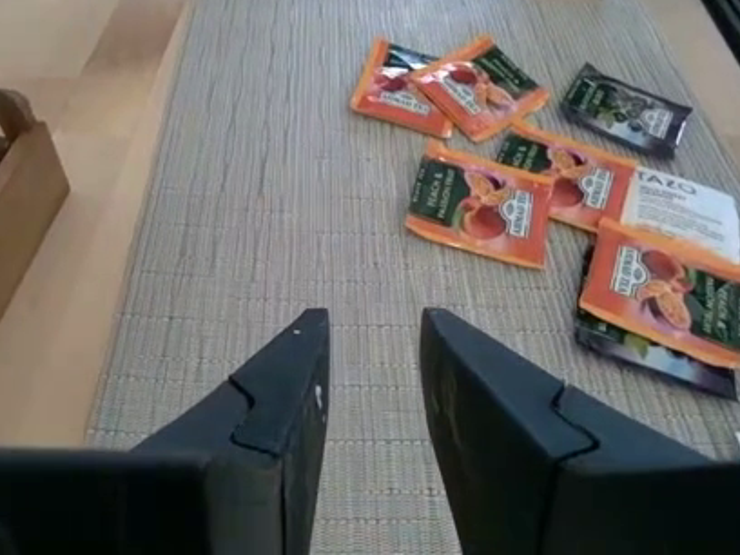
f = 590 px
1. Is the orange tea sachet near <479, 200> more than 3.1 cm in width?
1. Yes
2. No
1.
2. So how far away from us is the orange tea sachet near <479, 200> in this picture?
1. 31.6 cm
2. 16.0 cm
1.
